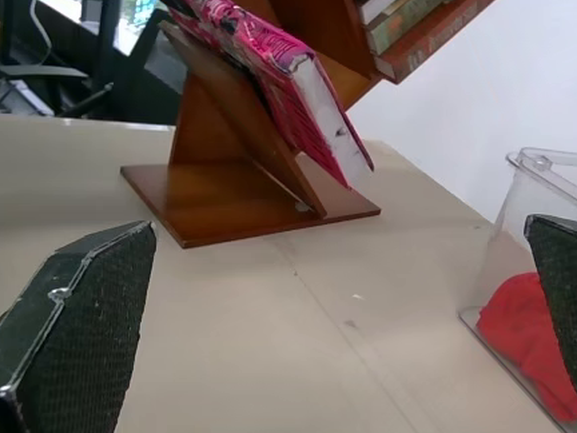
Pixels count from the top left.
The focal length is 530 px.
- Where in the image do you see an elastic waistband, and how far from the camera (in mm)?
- The camera can't see the elastic waistband from here.
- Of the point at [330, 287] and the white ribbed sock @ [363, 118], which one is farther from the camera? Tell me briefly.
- I can't tell, because I don't see any white ribbed sock.
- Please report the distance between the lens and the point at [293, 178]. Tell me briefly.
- Roughly 579 mm.
